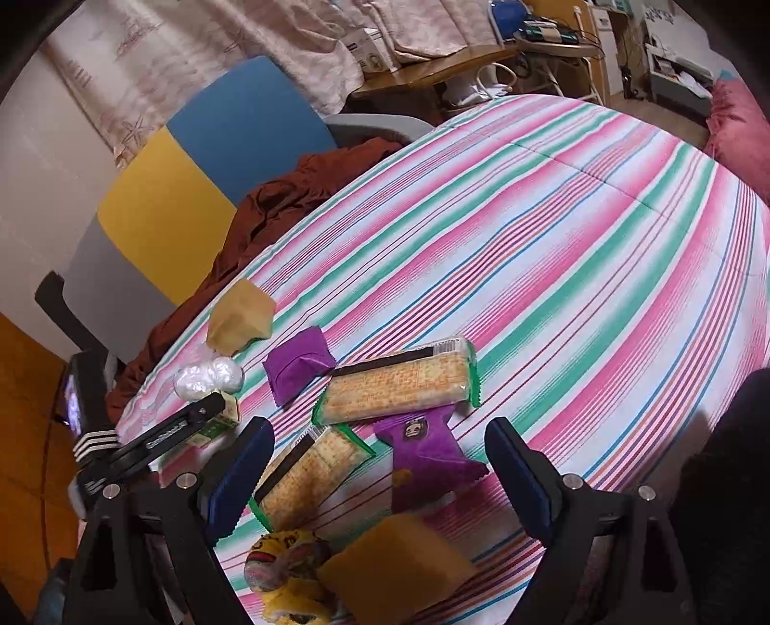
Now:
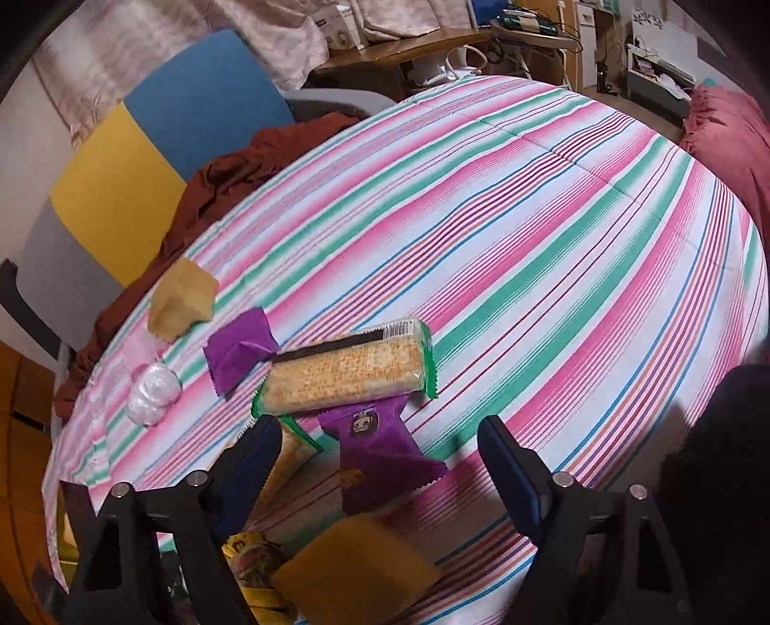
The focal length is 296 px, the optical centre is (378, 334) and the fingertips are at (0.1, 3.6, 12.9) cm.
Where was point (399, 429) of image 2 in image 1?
[446, 435]
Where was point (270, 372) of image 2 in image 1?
[329, 385]
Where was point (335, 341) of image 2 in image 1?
[389, 357]
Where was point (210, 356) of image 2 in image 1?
[270, 369]
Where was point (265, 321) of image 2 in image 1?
[323, 339]
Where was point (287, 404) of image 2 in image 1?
[345, 413]
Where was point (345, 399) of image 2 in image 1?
[398, 408]
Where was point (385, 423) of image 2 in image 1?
[434, 429]
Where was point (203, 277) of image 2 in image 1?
[260, 297]
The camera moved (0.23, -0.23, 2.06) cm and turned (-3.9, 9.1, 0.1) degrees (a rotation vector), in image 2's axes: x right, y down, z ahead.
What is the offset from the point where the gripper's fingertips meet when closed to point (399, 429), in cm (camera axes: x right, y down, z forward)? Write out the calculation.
Match in image 1: (446, 435)
Lens distortion: too large to triangulate
Estimated depth ≈ 14.1 cm
Right of the camera ≈ 1.0 cm
Down from the camera ≈ 4.7 cm
Offset = (right, down, depth) − fingertips = (1.0, 4.7, 14.1) − (0.1, 3.6, 12.9) = (0.9, 1.1, 1.2) cm
Would closing now pinch that exact spot? maybe
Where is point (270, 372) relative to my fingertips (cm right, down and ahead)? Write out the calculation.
Match in image 1: (329, 385)
Lens distortion: too large to triangulate
Estimated depth ≈ 18.2 cm
Right of the camera ≈ -7.0 cm
Down from the camera ≈ 2.5 cm
Offset = (right, down, depth) − fingertips = (-7.0, 2.5, 18.2) − (0.1, 3.6, 12.9) = (-7.1, -1.1, 5.3) cm
Would closing now pinch that exact spot? no
